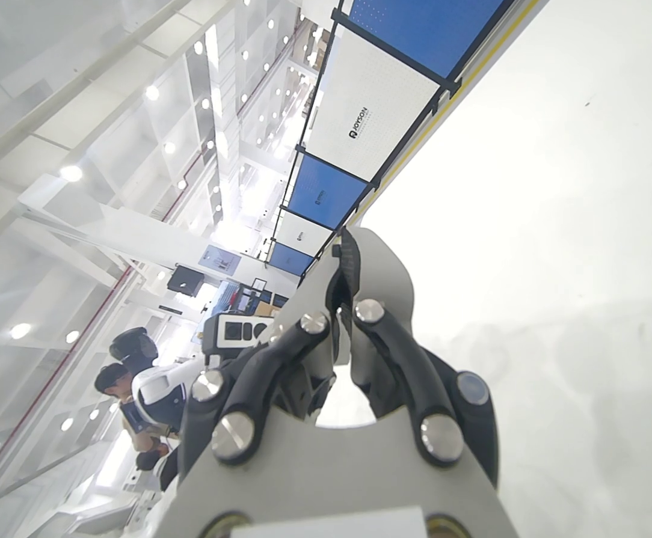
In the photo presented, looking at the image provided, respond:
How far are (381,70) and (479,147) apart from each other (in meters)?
2.27

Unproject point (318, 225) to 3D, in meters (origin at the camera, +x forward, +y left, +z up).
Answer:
(4.042, 0.057, 0.668)

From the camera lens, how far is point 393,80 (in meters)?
2.06

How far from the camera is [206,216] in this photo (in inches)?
287.67

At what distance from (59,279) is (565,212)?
7.95 m

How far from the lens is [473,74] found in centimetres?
171.4

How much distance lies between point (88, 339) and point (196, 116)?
18.607ft

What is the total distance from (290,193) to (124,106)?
4.13 meters

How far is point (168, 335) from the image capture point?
6.77m

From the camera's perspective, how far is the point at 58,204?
4855 mm

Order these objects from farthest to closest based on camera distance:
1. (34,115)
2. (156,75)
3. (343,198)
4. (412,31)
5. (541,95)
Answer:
(156,75) > (34,115) > (343,198) > (412,31) > (541,95)

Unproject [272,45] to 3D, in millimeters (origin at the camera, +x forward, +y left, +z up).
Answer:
(7055, 1388, 6090)

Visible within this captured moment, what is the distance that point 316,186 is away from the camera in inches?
132.12

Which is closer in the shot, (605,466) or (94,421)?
(605,466)

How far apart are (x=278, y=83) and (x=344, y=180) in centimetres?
571.2

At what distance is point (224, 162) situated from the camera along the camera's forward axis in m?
7.03

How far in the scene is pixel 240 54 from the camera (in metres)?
6.78

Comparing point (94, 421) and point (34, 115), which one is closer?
point (34, 115)

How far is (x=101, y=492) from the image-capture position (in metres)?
6.01

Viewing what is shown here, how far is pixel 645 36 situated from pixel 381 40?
7.516ft

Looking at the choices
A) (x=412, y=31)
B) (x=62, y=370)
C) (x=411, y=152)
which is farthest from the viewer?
(x=62, y=370)

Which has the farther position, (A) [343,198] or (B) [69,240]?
(B) [69,240]

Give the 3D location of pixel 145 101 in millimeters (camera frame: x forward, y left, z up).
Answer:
(5700, 3714, 3535)
